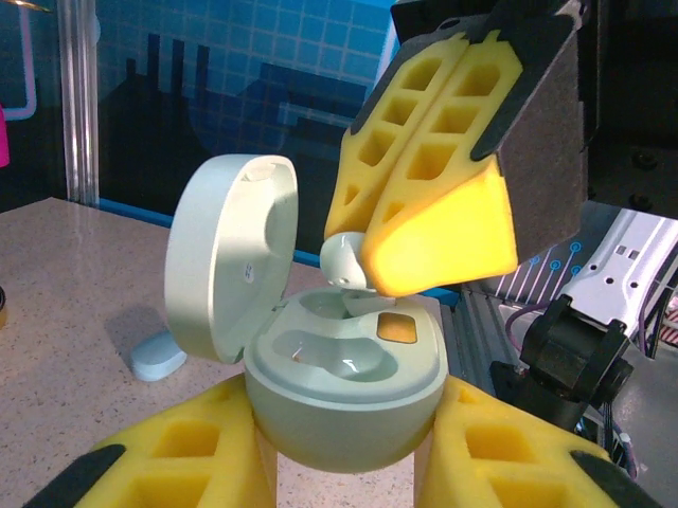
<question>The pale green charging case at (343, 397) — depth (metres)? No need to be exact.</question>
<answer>0.06 metres</answer>
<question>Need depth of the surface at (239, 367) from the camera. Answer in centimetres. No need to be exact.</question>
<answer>44 centimetres</answer>
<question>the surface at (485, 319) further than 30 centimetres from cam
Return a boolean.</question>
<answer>true</answer>
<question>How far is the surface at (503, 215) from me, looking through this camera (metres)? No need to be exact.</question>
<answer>0.09 metres</answer>
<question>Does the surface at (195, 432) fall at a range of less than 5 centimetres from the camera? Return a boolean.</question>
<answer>false</answer>
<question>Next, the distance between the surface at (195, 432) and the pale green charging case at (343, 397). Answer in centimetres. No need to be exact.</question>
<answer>3 centimetres</answer>
